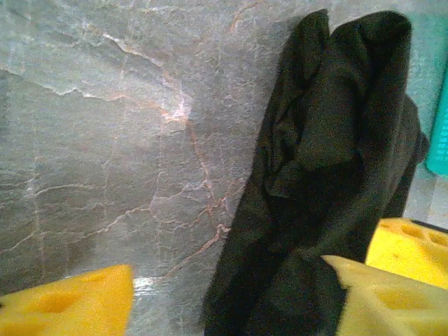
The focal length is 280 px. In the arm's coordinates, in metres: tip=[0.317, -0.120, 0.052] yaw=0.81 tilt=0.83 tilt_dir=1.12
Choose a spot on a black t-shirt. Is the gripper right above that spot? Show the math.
Black t-shirt: pixel (336, 140)
Where the gripper would land: (158, 233)
Gap right in the picture ~ 0.069 m
Gap up in the picture ~ 0.038 m
Picture right, in the arm's axes = (cos(yaw), sin(yaw)) = (cos(0.81), sin(0.81)) = (0.689, 0.724)
Picture up, in the arm's axes = (-sin(yaw), cos(yaw)) = (-0.724, 0.689)
Move = gap right * picture right + gap up * picture up = 0.069 * (0.689, 0.724) + 0.038 * (-0.724, 0.689) = (0.020, 0.076) m
Goal = tip + move = (0.317, -0.120) + (0.020, 0.076) = (0.337, -0.044) m
Distance to move = sqrt(0.020**2 + 0.076**2) = 0.079 m
Lined up (within 0.02 m)? 0.079 >= 0.02, so no
